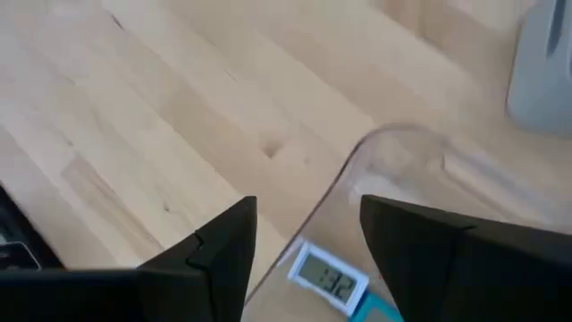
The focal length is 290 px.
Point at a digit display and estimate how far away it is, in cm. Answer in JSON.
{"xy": [331, 279], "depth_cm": 25.1}
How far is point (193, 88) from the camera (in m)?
0.315
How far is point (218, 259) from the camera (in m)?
0.064
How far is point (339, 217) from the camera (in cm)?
27.1
